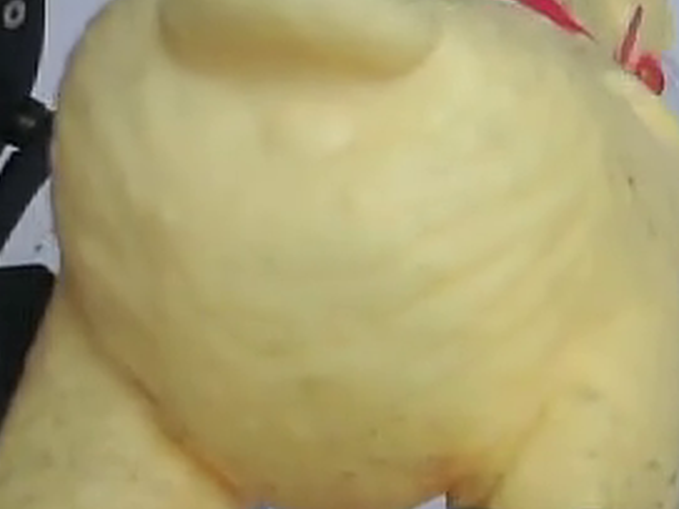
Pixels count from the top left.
Estimate the true distance between the spot at pixel column 221, row 277 and the spot at pixel column 311, row 114. I need it in centimetres. Reply in plain English.
It's about 1.8 centimetres.
In this picture, how far from the camera is the spot at pixel column 166, row 161 in centimetres? Reply in plain English.
12.3 centimetres.
Guess how far the spot at pixel column 221, row 277 is from the lens. I need it in centimetres. Reply in plain English.
Looks like 12.3 centimetres.
How far do you reckon the spot at pixel column 314, row 369 is from the spot at pixel column 76, row 472 in centimetres? Reply in plain English.
Best guess: 2.6 centimetres.
Tell me how far into the scene the spot at pixel column 81, row 472 sits, measured from the camera. I need it in centimetres. Reply in plain English.
About 12.8 centimetres from the camera.
At what distance from the camera does the spot at pixel column 314, row 369 appear in centimetres? Reply in plain English.
The spot at pixel column 314, row 369 sits about 12.3 centimetres away.
